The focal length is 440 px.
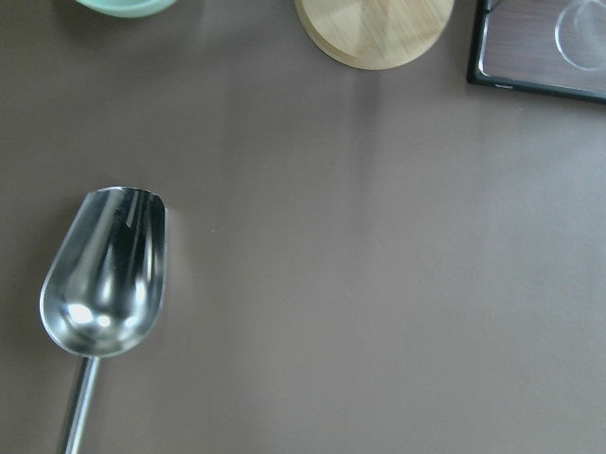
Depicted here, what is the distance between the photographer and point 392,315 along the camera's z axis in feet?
1.357

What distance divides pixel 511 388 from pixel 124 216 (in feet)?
1.284

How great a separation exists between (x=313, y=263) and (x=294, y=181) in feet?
0.259

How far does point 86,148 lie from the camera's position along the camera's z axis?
39.7 centimetres

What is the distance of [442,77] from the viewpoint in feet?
1.349

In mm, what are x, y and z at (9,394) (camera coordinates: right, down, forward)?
(-268, 155, 397)

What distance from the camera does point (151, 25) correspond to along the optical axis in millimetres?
397

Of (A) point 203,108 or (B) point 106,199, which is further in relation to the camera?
(A) point 203,108

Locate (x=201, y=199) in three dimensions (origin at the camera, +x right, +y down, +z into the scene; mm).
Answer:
(-95, -24, 403)

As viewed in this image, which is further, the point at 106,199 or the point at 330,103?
the point at 330,103

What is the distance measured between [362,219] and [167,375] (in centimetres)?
23.1

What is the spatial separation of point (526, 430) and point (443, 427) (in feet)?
0.271

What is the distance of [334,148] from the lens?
40.8 cm

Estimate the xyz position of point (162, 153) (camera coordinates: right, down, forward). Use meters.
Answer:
(-0.130, -0.066, 0.400)

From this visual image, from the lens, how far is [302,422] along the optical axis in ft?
1.349

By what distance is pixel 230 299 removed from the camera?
406 millimetres

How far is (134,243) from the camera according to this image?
1.208ft

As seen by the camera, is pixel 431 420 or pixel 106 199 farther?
pixel 431 420

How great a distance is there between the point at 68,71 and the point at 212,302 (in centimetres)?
24.7

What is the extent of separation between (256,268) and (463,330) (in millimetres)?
206

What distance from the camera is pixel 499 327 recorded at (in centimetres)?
41.9
